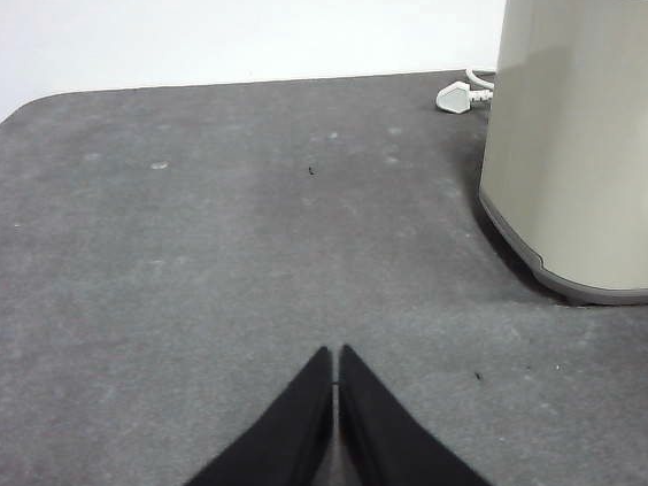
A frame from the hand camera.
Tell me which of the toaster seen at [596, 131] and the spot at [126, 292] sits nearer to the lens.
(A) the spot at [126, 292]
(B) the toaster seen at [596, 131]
(B)
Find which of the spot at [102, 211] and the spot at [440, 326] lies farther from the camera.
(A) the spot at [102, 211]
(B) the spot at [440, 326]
(A)
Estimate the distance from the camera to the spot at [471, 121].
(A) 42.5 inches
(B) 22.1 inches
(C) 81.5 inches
(B)
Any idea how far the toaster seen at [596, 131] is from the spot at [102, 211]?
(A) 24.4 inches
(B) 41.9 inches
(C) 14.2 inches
(C)
